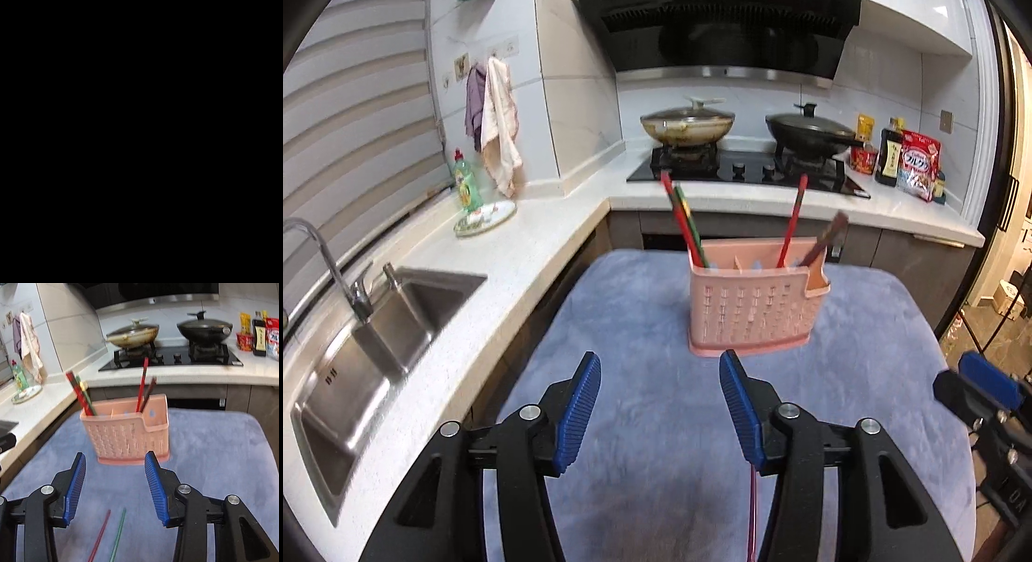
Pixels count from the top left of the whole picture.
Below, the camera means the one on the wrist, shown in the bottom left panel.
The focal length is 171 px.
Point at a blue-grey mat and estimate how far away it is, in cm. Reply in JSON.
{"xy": [213, 458], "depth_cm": 35.8}
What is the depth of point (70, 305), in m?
0.89
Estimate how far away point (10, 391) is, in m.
1.02
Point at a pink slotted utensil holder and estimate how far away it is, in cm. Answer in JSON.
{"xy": [126, 435], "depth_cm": 36.6}
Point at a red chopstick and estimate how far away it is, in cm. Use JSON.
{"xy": [96, 544], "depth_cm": 25.5}
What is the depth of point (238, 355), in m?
0.74
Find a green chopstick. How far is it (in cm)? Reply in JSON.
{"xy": [115, 547], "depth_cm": 24.4}
